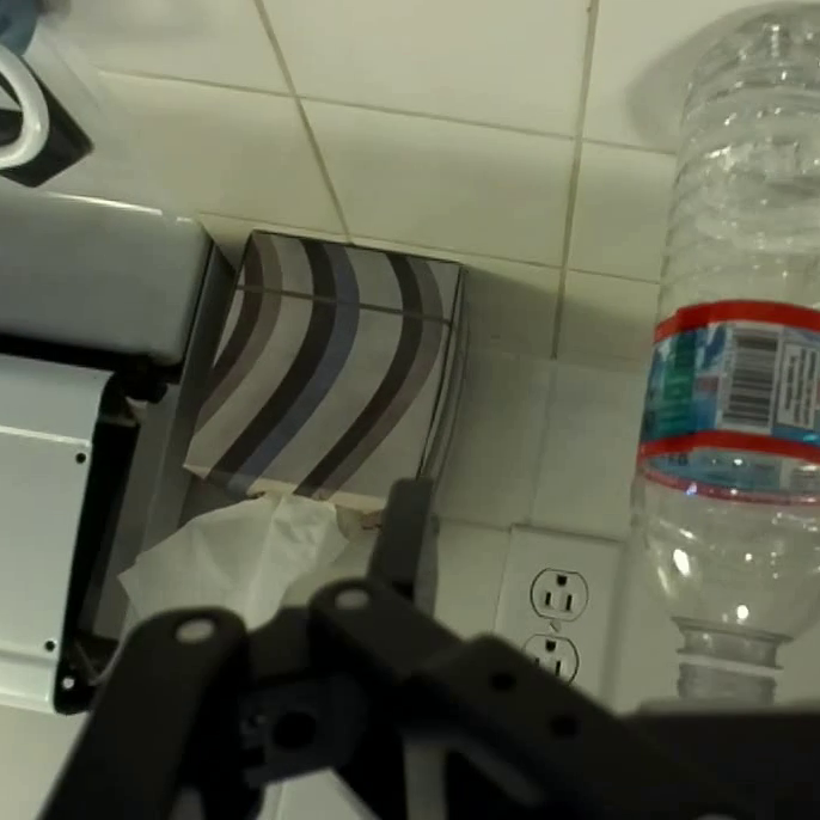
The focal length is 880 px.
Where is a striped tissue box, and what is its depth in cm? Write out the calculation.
Pixel: (340, 361)
Edges: (310, 495), (353, 247)
Size in the image = sqrt((353 - 310)^2 + (495 - 247)^2) = 252 px
Actual size ≈ 13.1 cm
Depth = focal length * actual size / size in the image = 880 * 13.1 / 252 = 45.7 cm
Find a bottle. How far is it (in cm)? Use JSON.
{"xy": [748, 501], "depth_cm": 21.7}
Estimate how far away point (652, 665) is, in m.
0.51
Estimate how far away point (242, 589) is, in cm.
45.3
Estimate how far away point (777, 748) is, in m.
0.09
